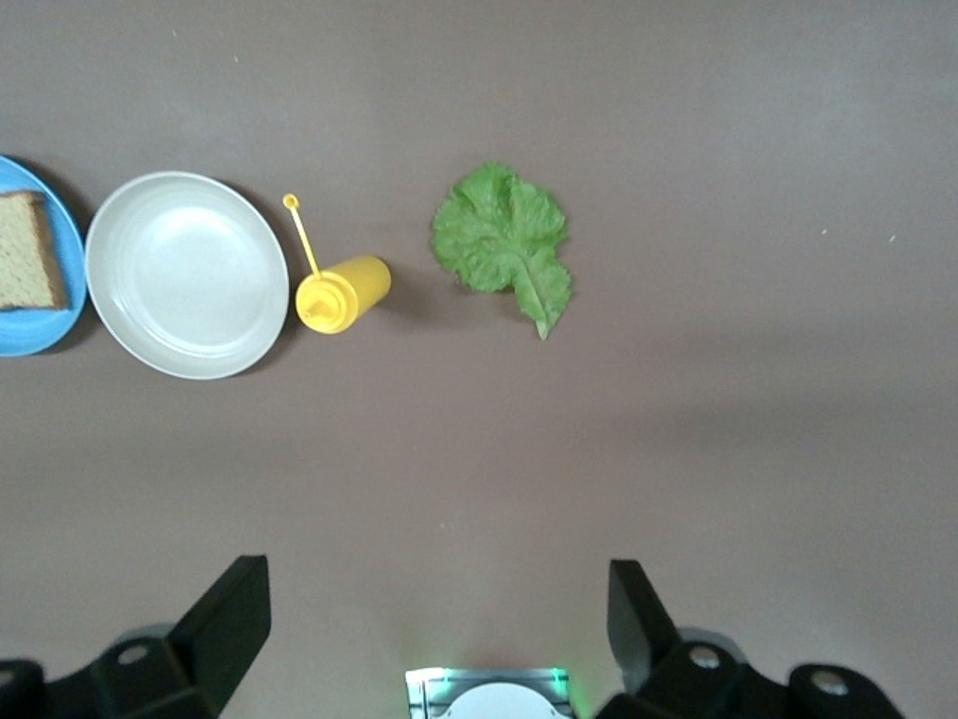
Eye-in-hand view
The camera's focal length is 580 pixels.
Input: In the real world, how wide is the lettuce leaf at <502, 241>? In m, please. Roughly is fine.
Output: 0.14
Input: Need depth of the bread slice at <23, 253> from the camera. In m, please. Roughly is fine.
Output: 0.56
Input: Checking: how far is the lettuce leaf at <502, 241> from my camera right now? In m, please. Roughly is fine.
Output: 0.54
